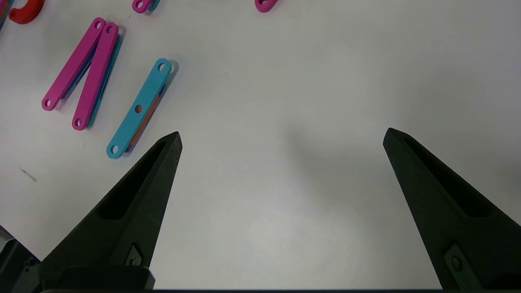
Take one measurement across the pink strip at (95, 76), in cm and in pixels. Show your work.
Actual size ≈ 12.8 cm
Edge pixels: (78, 130), (113, 22)
Size in the image = √((113 − 78)² + (130 − 22)²) = 114 px
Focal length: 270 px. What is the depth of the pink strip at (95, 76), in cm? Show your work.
Distance = focal length × actual size ÷ size in the image = 270 × 12.8 ÷ 114 = 30.3 cm
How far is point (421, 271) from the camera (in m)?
0.200
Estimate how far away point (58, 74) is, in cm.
33.2
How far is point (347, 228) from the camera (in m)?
0.218
